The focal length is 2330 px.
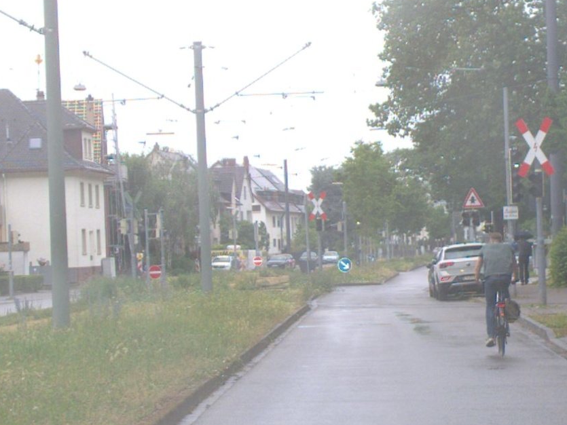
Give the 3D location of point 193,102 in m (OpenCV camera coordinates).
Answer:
(-2.42, -2.95, 62.61)

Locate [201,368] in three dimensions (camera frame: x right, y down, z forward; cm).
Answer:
(-89, 168, 2512)

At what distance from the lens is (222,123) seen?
62527mm

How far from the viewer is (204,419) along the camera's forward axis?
2130cm

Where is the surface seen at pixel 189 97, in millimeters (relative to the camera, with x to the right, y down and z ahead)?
(-2527, -3075, 62567)

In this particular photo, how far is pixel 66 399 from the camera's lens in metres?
20.0

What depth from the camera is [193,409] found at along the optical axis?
21.3 metres

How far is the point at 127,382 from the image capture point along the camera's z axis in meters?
20.9

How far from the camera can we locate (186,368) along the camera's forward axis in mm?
25017

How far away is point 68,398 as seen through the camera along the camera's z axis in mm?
20070

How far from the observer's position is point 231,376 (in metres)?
25.9

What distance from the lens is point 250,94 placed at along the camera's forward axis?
6287 cm
